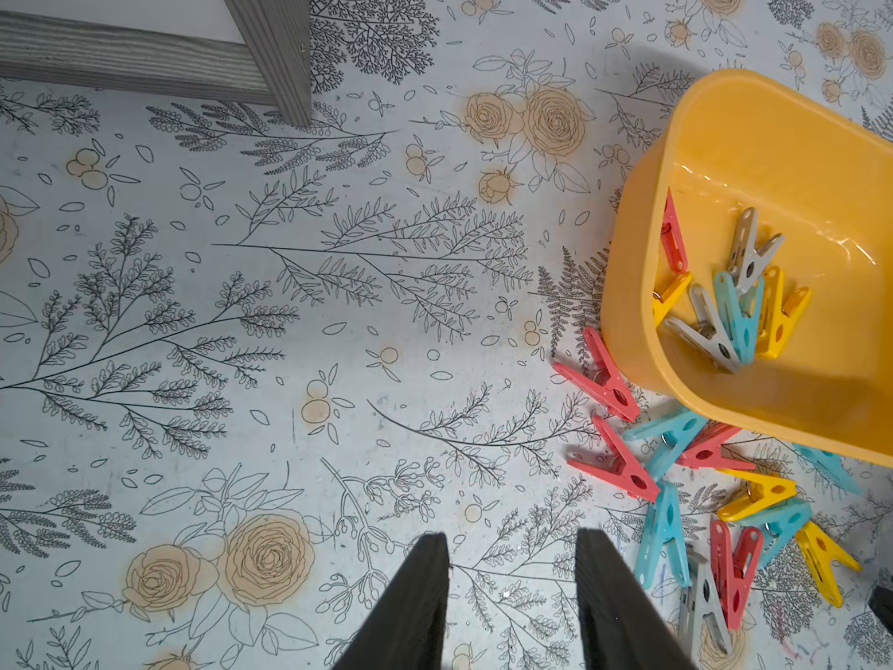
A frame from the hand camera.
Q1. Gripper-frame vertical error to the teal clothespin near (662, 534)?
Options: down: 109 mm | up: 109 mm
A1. down: 109 mm

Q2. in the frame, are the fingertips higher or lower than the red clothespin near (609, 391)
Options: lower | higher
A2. lower

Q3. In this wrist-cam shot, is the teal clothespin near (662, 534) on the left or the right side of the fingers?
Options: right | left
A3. right

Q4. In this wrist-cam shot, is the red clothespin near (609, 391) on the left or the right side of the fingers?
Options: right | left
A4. right

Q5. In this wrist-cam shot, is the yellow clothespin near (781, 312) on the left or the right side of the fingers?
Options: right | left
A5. right

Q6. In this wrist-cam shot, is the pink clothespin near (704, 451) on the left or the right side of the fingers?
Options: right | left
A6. right

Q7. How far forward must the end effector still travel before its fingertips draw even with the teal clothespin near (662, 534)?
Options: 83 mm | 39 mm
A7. 83 mm

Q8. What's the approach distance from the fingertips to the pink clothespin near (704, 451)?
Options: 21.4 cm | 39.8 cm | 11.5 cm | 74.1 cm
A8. 11.5 cm

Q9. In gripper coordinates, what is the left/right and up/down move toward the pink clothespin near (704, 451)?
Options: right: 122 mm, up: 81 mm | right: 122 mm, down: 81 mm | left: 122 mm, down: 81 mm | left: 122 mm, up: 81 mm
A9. right: 122 mm, down: 81 mm

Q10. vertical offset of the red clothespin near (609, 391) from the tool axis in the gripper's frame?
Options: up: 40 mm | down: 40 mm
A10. down: 40 mm

